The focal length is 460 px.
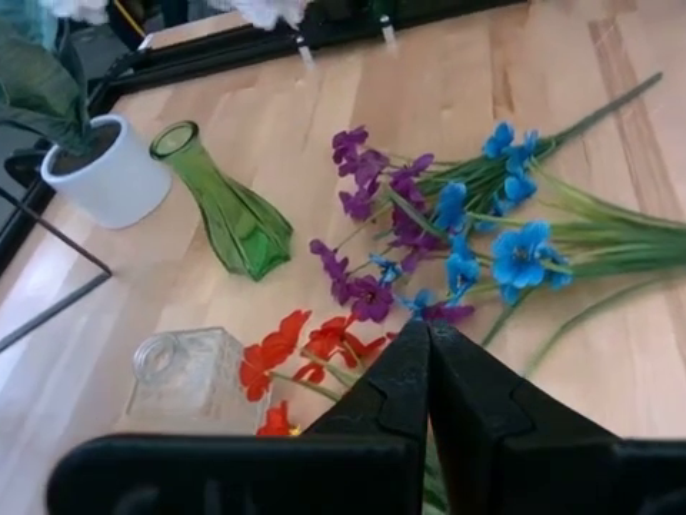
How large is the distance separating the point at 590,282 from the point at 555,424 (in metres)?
0.267

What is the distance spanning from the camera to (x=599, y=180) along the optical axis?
33.4cm

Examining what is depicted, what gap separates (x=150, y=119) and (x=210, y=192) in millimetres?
359

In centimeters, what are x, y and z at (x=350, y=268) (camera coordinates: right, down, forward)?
(0.7, 0.9, 36.6)

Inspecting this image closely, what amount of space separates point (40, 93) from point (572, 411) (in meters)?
0.468

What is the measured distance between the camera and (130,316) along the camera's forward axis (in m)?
0.419

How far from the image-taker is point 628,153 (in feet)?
1.111

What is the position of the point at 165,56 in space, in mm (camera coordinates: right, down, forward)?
(-263, -298, 702)

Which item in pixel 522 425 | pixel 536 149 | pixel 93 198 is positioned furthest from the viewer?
pixel 93 198

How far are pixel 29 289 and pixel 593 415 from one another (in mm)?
529

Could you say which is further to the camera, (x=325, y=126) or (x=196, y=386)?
(x=325, y=126)

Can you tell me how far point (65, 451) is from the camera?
1.173 ft

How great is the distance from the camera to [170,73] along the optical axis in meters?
0.671

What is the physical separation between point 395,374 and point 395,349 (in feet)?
0.039

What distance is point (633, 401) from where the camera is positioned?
0.243 meters

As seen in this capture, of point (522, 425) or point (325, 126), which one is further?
point (325, 126)

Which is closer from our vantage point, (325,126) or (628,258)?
(628,258)

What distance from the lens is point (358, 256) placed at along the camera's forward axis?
371mm

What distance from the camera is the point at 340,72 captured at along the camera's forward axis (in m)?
0.544

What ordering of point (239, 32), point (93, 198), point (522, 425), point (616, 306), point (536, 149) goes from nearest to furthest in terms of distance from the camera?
point (522, 425), point (616, 306), point (536, 149), point (93, 198), point (239, 32)

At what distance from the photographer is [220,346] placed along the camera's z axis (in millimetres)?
279

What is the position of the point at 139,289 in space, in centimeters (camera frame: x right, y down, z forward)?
(-18.8, 3.0, 43.8)

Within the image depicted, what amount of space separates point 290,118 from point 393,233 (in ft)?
0.753
